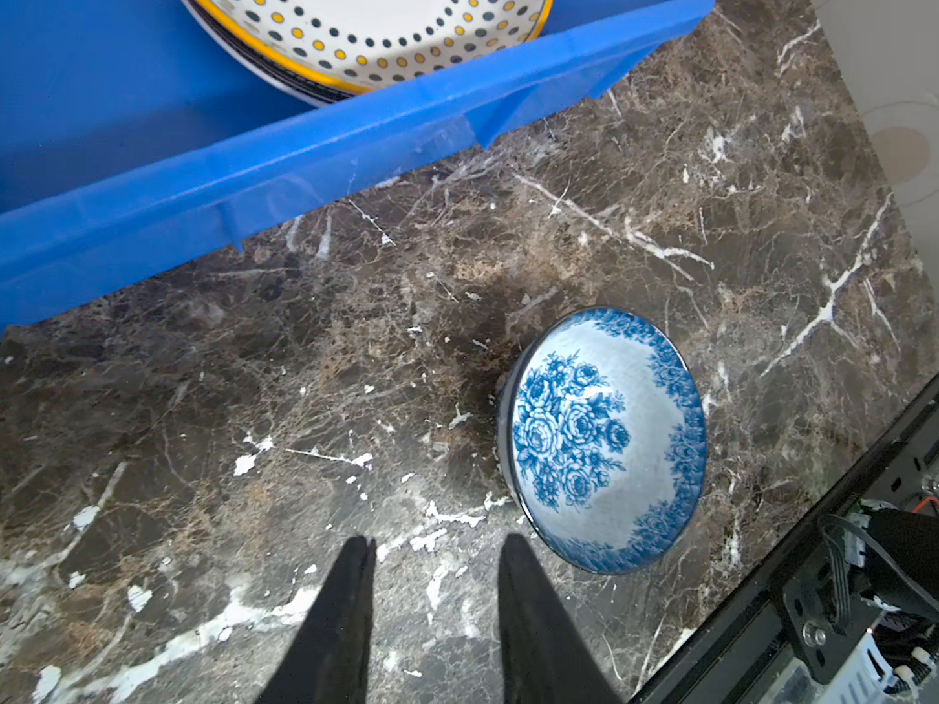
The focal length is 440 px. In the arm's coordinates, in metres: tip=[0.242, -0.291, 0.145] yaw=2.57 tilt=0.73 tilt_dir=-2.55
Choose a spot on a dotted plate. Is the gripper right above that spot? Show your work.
Dotted plate: pixel (359, 26)
Spot straight below the gripper: (339, 477)
Offset right in the image ~ -0.003 m
Offset up in the image ~ 0.208 m
Image right, in the arm's axes = (cos(yaw), sin(yaw)) = (cos(2.57), sin(2.57)) = (-0.841, 0.541)
Image up, in the arm's axes = (-sin(yaw), cos(yaw)) = (-0.541, -0.841)
Move = offset right * image right + offset up * image up = -0.003 * (-0.841, 0.541) + 0.208 * (-0.541, -0.841) = (-0.110, -0.177) m
Goal = tip + move = (0.242, -0.291) + (-0.110, -0.177) = (0.132, -0.468) m
Distance to move = sqrt((-0.110)**2 + (-0.177)**2) = 0.208 m
Lined up (within 0.02 m)? 0.208 >= 0.02, so no
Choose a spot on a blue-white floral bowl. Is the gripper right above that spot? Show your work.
Blue-white floral bowl: pixel (601, 403)
Spot straight below the gripper: (339, 477)
Offset right in the image ~ 0.153 m
Offset up in the image ~ 0.033 m
Image right, in the arm's axes = (cos(yaw), sin(yaw)) = (cos(2.57), sin(2.57)) = (-0.841, 0.541)
Image up, in the arm's axes = (-sin(yaw), cos(yaw)) = (-0.541, -0.841)
Move = offset right * image right + offset up * image up = 0.153 * (-0.841, 0.541) + 0.033 * (-0.541, -0.841) = (-0.147, 0.055) m
Goal = tip + move = (0.242, -0.291) + (-0.147, 0.055) = (0.095, -0.236) m
Distance to move = sqrt((-0.147)**2 + 0.055**2) = 0.157 m
Lined up (within 0.02 m)? 0.157 >= 0.02, so no
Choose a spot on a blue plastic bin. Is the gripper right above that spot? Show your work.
Blue plastic bin: pixel (53, 145)
Spot straight below the gripper: (339, 477)
Offset right in the image ~ -0.133 m
Offset up in the image ~ 0.142 m
Image right, in the arm's axes = (cos(yaw), sin(yaw)) = (cos(2.57), sin(2.57)) = (-0.841, 0.541)
Image up, in the arm's axes = (-sin(yaw), cos(yaw)) = (-0.541, -0.841)
Move = offset right * image right + offset up * image up = -0.133 * (-0.841, 0.541) + 0.142 * (-0.541, -0.841) = (0.035, -0.191) m
Goal = tip + move = (0.242, -0.291) + (0.035, -0.191) = (0.277, -0.482) m
Distance to move = sqrt(0.035**2 + (-0.191)**2) = 0.194 m
Lined up (within 0.02 m)? 0.194 >= 0.02, so no
